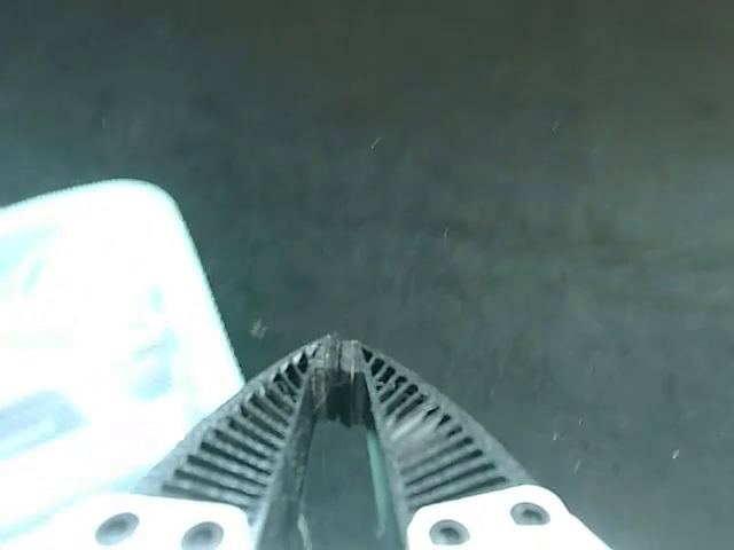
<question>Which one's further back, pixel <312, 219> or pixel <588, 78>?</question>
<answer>Farther: pixel <588, 78></answer>
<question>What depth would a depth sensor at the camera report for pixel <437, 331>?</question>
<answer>Its depth is about 24.7 cm.</answer>
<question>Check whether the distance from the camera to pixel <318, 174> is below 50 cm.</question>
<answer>yes</answer>
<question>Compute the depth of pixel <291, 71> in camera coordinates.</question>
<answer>Close to 27.8 cm.</answer>
